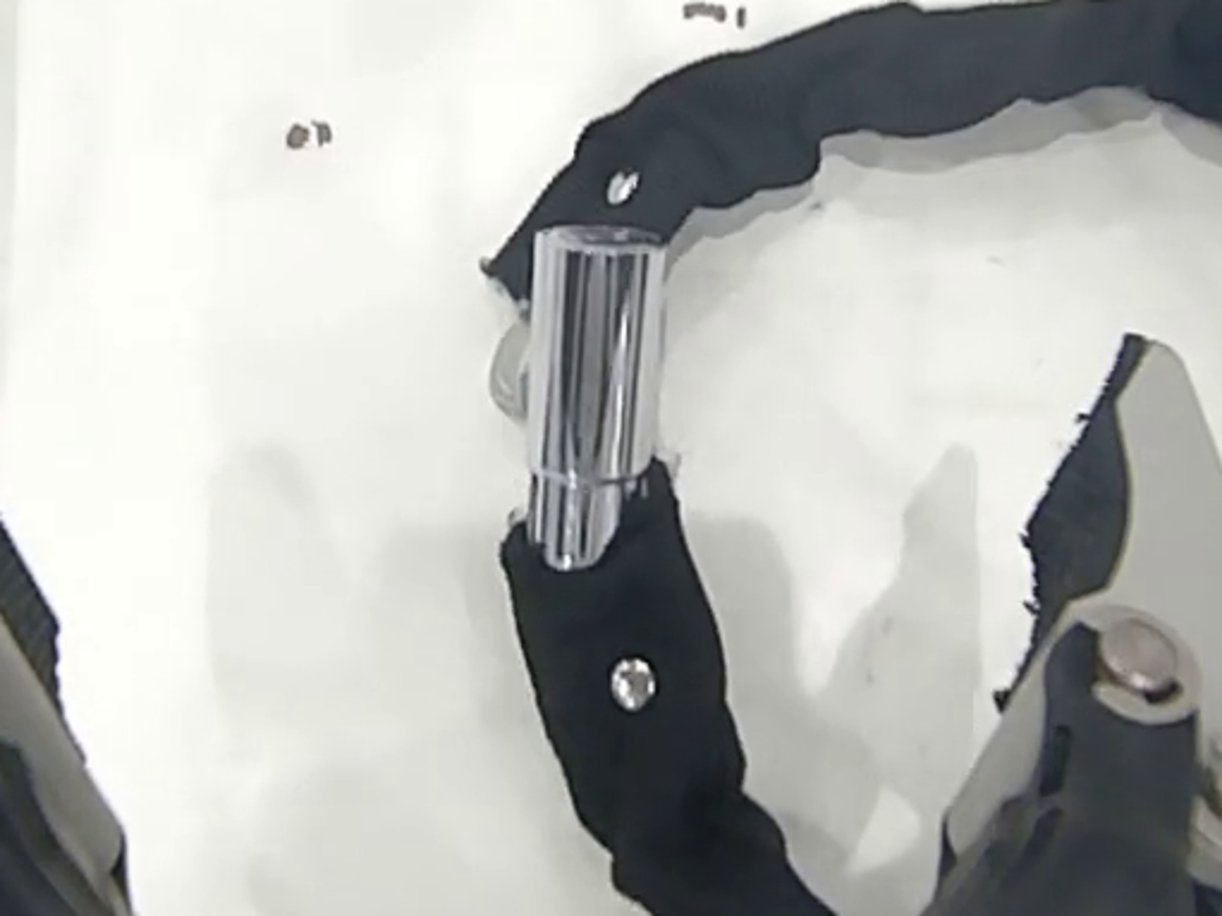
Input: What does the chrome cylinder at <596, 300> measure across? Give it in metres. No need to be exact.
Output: roughly 0.02 m
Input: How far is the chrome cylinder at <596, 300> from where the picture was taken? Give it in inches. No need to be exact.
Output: roughly 6 in
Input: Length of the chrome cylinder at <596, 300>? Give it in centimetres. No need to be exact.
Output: roughly 5 cm
